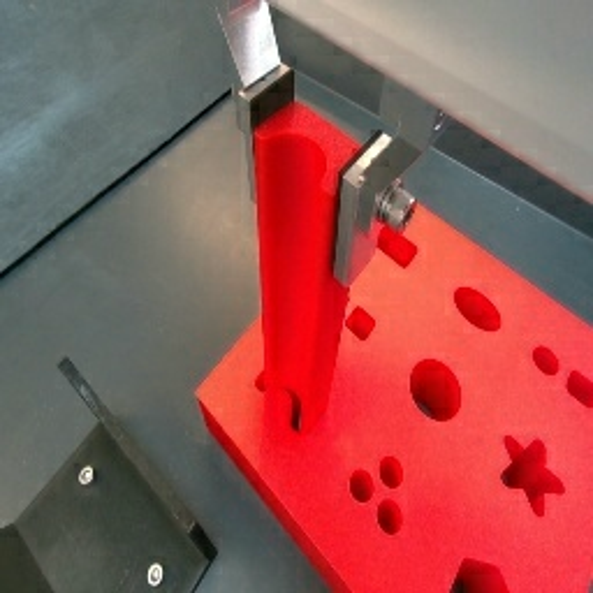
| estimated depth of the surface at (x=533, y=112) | 62 millimeters. |
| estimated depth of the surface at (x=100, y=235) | 371 millimeters. |
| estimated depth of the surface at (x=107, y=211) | 386 millimeters. |
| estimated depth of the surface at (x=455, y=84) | 69 millimeters. |
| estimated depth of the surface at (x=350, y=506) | 212 millimeters. |
